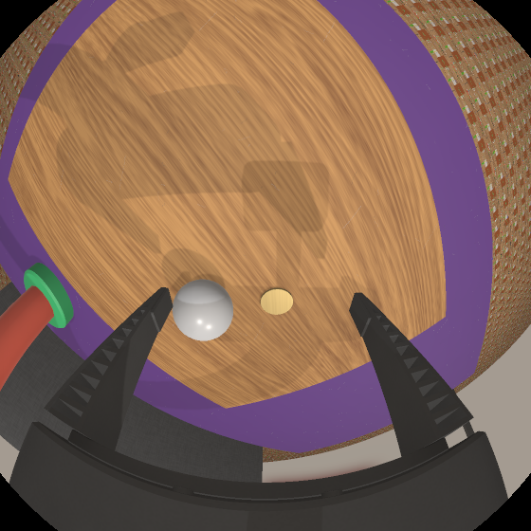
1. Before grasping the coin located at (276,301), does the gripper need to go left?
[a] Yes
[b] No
b
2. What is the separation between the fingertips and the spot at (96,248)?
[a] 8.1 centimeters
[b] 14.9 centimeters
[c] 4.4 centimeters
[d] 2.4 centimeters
b
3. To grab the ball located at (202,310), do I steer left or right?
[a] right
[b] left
b
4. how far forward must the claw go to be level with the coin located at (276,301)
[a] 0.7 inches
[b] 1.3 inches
b
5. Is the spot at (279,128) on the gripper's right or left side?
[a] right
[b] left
a
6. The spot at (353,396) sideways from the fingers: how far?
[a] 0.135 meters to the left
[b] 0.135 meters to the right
b
